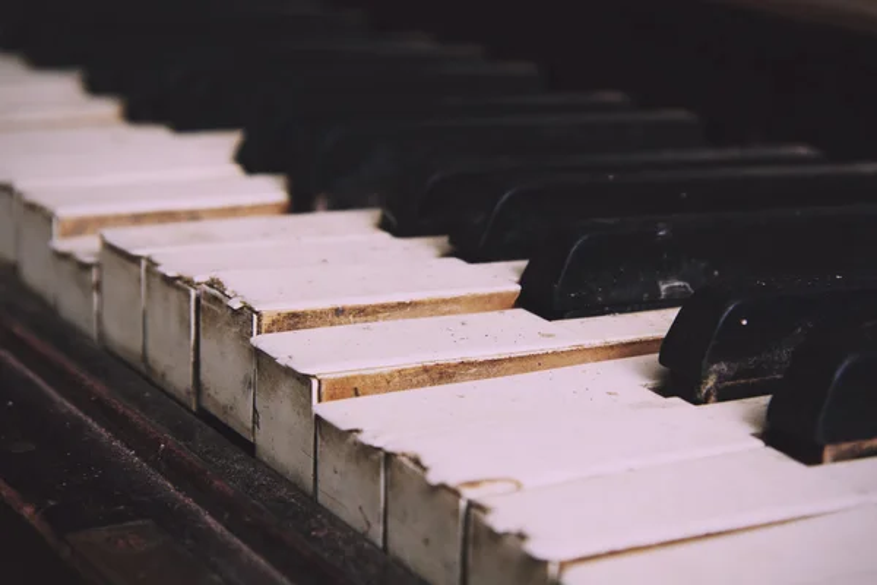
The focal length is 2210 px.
How far is the black key at (510, 173) from where the picture was taken (centimeters)?
Answer:
46 cm
What's the z-distance of the chipped white key at (417, 364) from the camera (centimeters)?
Answer:
36 cm
Work out how far point (328, 92) is from the camera's viewpoint. (Unit: centimeters)
Answer:
54 cm
As seen in the photo, which lies farther from the camera: point (78, 171) or point (85, 440)?
Answer:
point (78, 171)
Depth reading at point (271, 303) (centimeters)?
Answer:
39 cm
